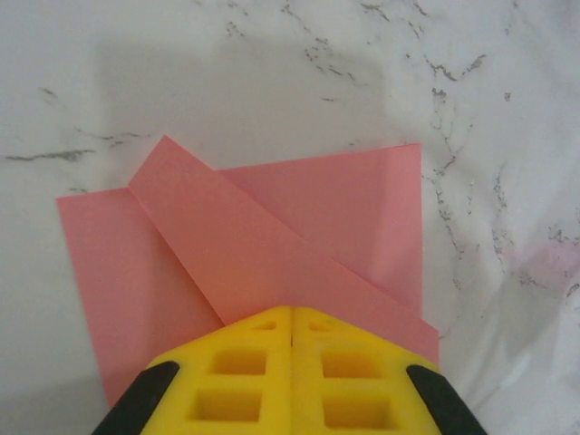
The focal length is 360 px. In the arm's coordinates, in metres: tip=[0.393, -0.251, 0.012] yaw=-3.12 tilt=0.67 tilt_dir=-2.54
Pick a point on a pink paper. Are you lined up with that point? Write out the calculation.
Pink paper: pixel (248, 263)
Where the gripper would land if lowered straight down: (292, 326)
Error right in the image ≈ -0.013 m
Error up in the image ≈ 0.020 m
Image right, in the arm's axes = (cos(yaw), sin(yaw)) = (cos(-3.12), sin(-3.12)) = (-1.000, -0.022)
Image up, in the arm's axes = (-sin(yaw), cos(yaw)) = (0.022, -1.000)
Move = error right × image right + error up × image up = -0.013 × (-1.000, -0.022) + 0.020 × (0.022, -1.000) = (0.013, -0.020) m
New position = tip + move = (0.393, -0.251) + (0.013, -0.020) = (0.406, -0.271) m
Length of the move = √(0.013² + (-0.020)²) = 0.024 m
Lined up (within 0.02 m)? 0.024 ≥ 0.02, so no
